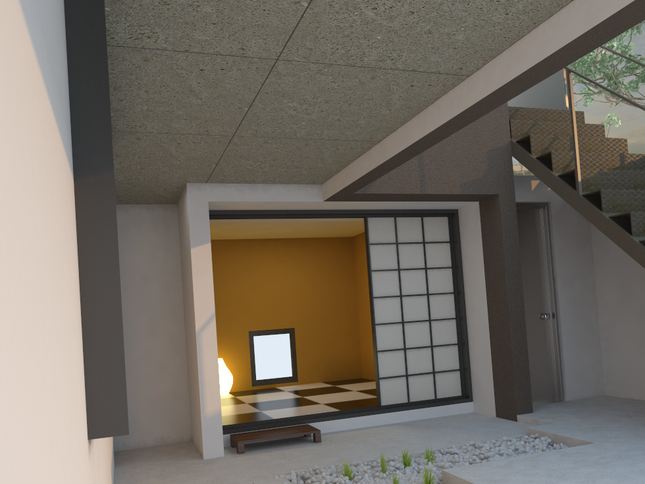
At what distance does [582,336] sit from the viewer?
227 inches

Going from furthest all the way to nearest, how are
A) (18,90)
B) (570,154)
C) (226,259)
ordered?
(226,259) → (570,154) → (18,90)

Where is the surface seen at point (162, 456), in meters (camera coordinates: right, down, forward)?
(-1.32, 1.75, 4.63)

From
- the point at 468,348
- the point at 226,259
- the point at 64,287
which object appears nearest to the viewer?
the point at 64,287

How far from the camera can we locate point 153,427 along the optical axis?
16.7 ft

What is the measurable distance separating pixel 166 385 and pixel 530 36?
411 cm

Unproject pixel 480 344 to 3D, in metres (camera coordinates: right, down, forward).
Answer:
(1.53, 0.99, 5.56)

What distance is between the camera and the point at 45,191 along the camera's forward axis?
91 cm

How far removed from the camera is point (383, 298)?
18.5 ft

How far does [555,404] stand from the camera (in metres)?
5.43

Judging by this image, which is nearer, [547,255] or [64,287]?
[64,287]

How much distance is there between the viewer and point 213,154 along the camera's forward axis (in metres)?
3.97

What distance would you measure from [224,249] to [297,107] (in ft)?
16.1

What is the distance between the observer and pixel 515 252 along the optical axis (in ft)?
17.3

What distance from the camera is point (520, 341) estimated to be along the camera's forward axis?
5155 mm

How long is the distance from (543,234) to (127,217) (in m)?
4.04

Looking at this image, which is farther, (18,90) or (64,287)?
(64,287)

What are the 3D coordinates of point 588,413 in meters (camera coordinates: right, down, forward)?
(2.29, 1.47, 4.87)

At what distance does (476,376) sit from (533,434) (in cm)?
124

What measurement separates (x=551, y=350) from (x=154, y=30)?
4.91 meters

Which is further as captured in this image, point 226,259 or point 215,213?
point 226,259

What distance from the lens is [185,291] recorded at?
513 cm

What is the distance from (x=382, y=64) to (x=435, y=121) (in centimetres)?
64
